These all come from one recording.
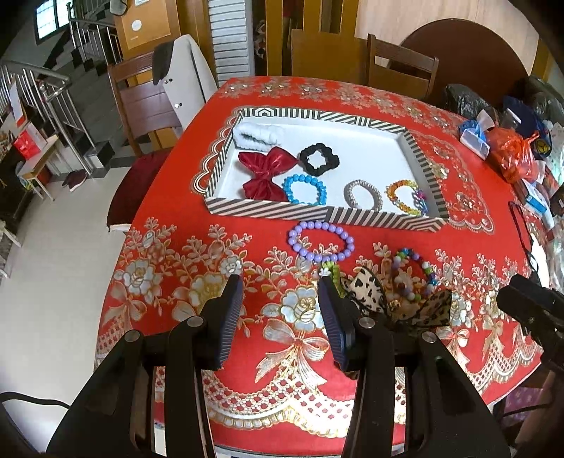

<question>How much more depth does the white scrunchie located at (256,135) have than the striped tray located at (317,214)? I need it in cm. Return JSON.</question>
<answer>{"value_cm": 7}</answer>
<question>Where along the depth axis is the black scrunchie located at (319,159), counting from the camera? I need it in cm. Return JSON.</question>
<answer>{"value_cm": 33}</answer>
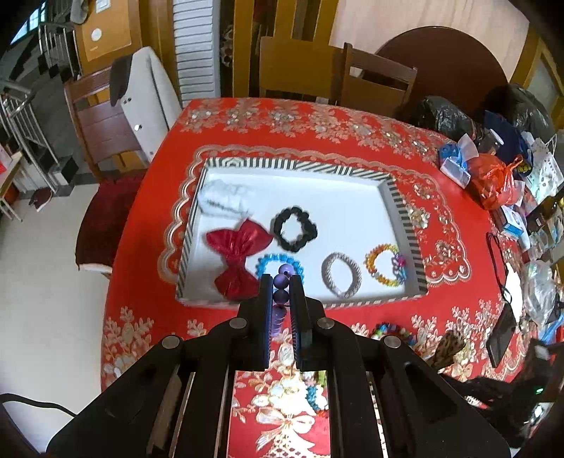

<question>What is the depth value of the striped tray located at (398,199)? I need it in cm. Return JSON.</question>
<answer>{"value_cm": 33}</answer>
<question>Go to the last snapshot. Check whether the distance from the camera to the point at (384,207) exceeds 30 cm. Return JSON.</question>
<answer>{"value": true}</answer>
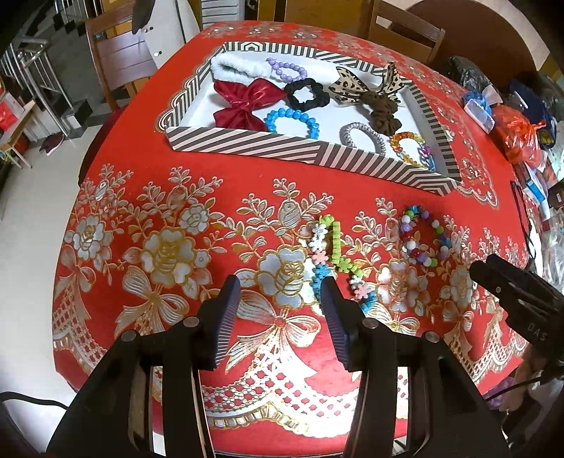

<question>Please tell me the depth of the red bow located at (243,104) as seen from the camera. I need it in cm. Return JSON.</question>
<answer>{"value_cm": 20}</answer>
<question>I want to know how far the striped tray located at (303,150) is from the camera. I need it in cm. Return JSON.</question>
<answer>{"value_cm": 19}</answer>
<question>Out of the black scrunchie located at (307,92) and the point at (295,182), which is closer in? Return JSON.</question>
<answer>{"value": "point at (295,182)"}</answer>
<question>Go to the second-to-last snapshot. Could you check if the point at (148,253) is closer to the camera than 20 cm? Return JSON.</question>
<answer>{"value": false}</answer>
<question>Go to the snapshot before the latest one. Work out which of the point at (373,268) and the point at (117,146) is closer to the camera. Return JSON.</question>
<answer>{"value": "point at (373,268)"}</answer>
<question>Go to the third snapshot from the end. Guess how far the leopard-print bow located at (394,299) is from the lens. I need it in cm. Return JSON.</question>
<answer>{"value_cm": 22}</answer>
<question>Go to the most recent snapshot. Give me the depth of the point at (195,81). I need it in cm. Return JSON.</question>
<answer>{"value_cm": 20}</answer>
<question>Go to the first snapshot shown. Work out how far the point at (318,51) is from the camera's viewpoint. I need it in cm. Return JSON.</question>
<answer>{"value_cm": 75}</answer>
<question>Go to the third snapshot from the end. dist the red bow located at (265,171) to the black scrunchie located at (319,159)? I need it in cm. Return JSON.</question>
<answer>{"value_cm": 10}</answer>
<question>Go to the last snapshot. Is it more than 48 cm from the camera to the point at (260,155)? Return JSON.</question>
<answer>{"value": false}</answer>
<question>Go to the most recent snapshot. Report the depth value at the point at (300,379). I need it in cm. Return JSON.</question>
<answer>{"value_cm": 14}</answer>
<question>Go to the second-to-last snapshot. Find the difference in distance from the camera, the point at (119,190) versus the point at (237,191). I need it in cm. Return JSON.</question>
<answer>{"value_cm": 41}</answer>
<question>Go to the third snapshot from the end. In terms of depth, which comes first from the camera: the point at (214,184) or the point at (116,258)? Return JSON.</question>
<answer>{"value": "point at (214,184)"}</answer>
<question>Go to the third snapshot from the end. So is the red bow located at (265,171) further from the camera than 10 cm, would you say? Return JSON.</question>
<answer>{"value": true}</answer>
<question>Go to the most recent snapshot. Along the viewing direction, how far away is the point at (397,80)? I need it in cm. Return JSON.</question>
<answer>{"value_cm": 24}</answer>
